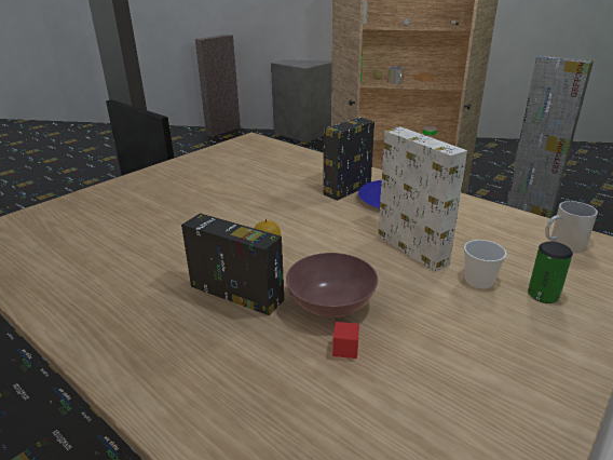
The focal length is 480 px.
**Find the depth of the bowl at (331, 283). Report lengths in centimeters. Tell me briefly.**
I'd estimate 109.1 centimetres.

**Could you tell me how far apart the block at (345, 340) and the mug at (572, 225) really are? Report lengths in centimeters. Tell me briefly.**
Best guess: 68.8 centimetres.

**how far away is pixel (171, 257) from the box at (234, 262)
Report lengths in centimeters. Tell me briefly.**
About 29.3 centimetres apart.

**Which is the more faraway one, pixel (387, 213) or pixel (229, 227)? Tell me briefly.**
Pixel (387, 213), it's more distant.

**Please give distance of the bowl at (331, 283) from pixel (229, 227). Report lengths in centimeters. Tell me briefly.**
Roughly 26.5 centimetres.

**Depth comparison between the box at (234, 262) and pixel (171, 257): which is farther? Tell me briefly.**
Pixel (171, 257) is further.

